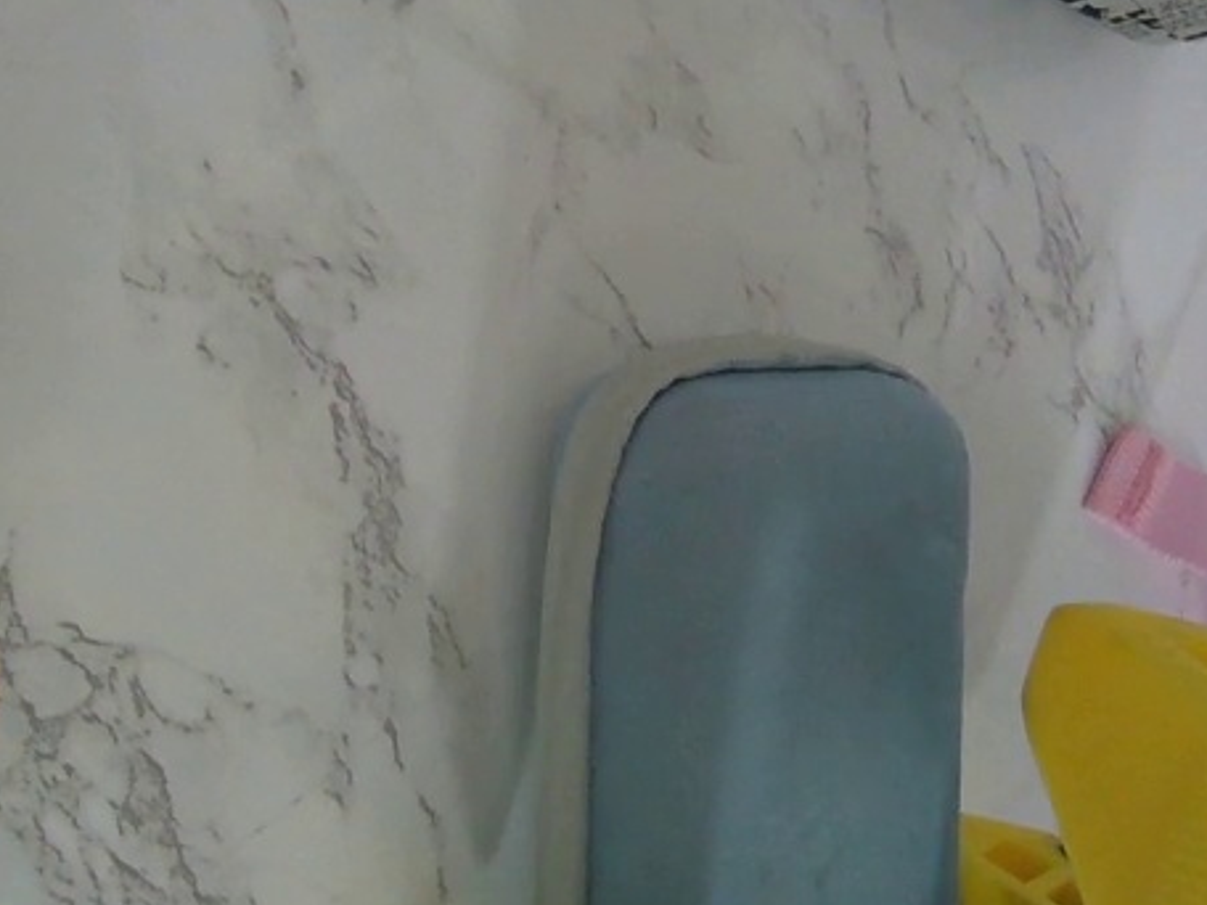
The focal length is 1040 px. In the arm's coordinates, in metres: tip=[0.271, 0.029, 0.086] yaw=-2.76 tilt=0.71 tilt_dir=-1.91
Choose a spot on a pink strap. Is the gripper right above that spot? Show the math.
Pink strap: pixel (1163, 501)
Going straight down, the gripper lands at: (266, 514)
Gap right in the picture ≈ 0.225 m
Gap up in the picture ≈ -0.013 m
Picture right, in the arm's axes = (cos(yaw), sin(yaw)) = (cos(-2.76), sin(-2.76)) = (-0.928, -0.372)
Picture up, in the arm's axes = (-sin(yaw), cos(yaw)) = (0.372, -0.928)
Move = gap right × picture right + gap up × picture up = 0.225 × (-0.928, -0.372) + (-0.013) × (0.372, -0.928) = (-0.214, -0.072) m
New position = tip + move = (0.271, 0.029) + (-0.214, -0.072) = (0.057, -0.043) m
Distance to move = √((-0.214)² + (-0.072)²) = 0.226 m
Lined up (within 0.02 m)? 0.226 ≥ 0.02, so no
